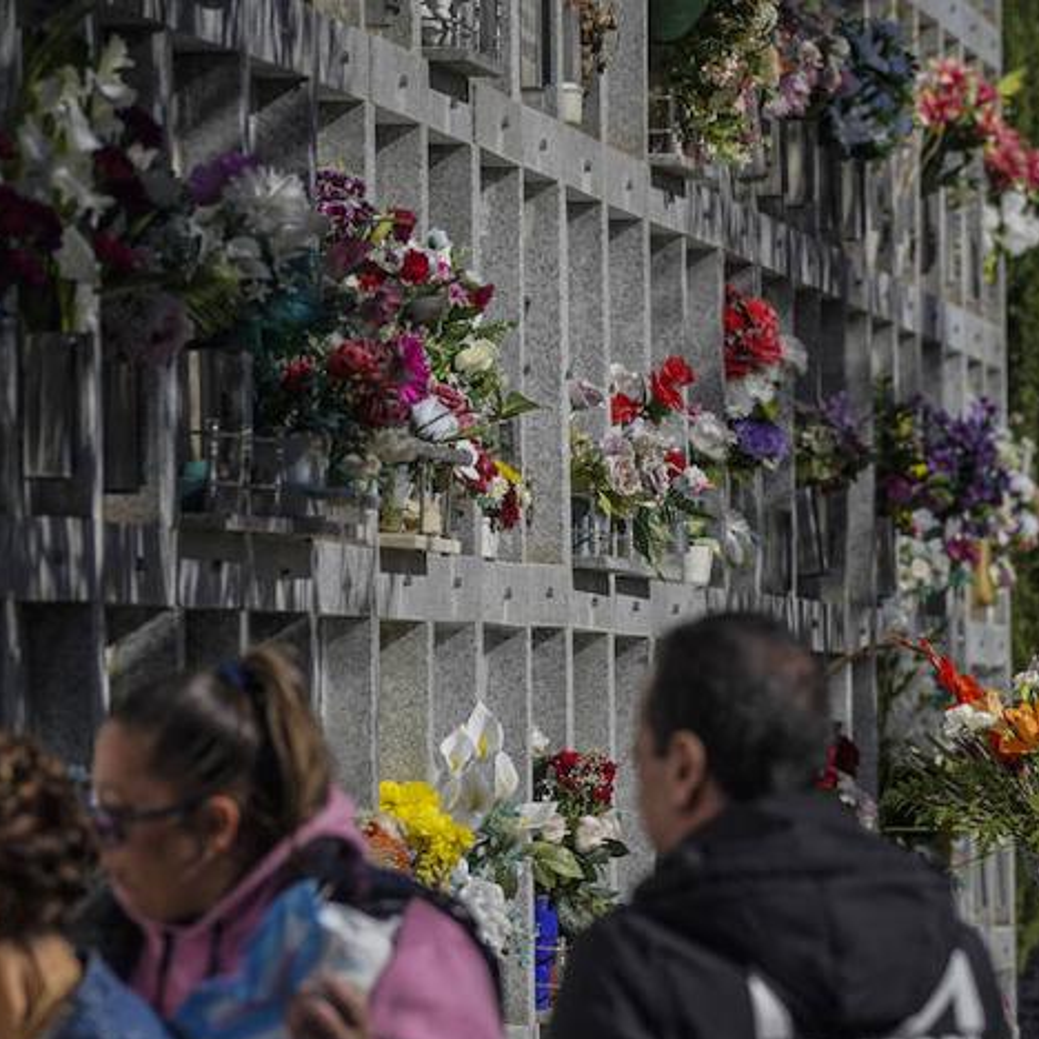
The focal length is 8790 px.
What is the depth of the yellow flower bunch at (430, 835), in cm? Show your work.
Edges: (424, 781), (424, 884)
Real span ≈ 13.9 cm
Apparent span = 884 − 781 = 103 px
Distance = focal length × real span / apparent span = 8790 × 13.9 / 103 = 1186.2 cm
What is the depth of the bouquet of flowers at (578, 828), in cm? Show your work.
Edges: (572, 746), (570, 935)
Real span ≈ 30.8 cm
Apparent span = √((572 − 570)² + (935 − 746)²) = 189 px
Distance = focal length × real span / apparent span = 8790 × 30.8 / 189 = 1432.4 cm
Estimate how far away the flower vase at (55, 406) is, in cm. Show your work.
Edges: (56, 332), (49, 479)
Real span ≈ 17.2 cm
Apparent span = √((56 − 49)² + (479 − 332)²) = 147 px
Distance = focal length × real span / apparent span = 8790 × 17.2 / 147 = 1028.5 cm
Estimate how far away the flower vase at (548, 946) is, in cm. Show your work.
Edges: (549, 896), (547, 1011)
Real span ≈ 18.7 cm
Apparent span = √((549 − 547)² + (1011 − 896)²) = 115 px
Distance = focal length × real span / apparent span = 8790 × 18.7 / 115 = 1429.3 cm
